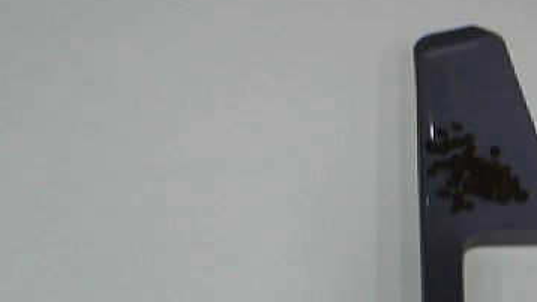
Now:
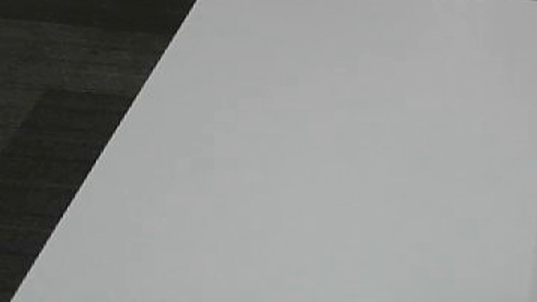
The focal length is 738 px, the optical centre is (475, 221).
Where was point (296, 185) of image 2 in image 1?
[130, 239]
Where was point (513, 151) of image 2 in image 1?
[343, 156]
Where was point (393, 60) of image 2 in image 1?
[205, 65]
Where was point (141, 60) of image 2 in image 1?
out of view
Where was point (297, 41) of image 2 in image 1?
[96, 56]
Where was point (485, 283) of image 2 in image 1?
out of view
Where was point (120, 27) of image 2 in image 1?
out of view
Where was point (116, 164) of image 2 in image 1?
out of view
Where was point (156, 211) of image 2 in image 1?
out of view
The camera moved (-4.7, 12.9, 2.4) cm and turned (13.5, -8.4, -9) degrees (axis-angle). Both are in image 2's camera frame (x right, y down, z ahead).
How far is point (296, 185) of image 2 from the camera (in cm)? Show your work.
In image 1: (130, 239)
Lens distortion: small
Corrected for the turn = (130, 239) rotated by (-13.5, 8.4, 9) degrees = (235, 366)
Parallax in y = 366 − 185 = 181 px
Pixels from centre = 366 − 221 = 145 px
Depth = (focal length × move down − pixels from centre × move ahead) / parallax = (738 × 12.9 − 145 × 2.4) / 181 = (9520.2 − 348) / 181 = 9172.2 / 181 = 50.7 cm
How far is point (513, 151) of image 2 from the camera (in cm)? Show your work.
In image 1: (343, 156)
Lens distortion: small
Corrected for the turn = (343, 156) rotated by (-13.5, 8.4, 9) degrees = (450, 319)
Parallax in y = 319 − 151 = 168 px
Pixels from centre = 319 − 221 = 98 px
Depth = (focal length × move down − pixels from centre × move ahead) / parallax = (738 × 12.9 − 98 × 2.4) / 168 = (9520.2 − 235.2) / 168 = 9285 / 168 = 55.3 cm
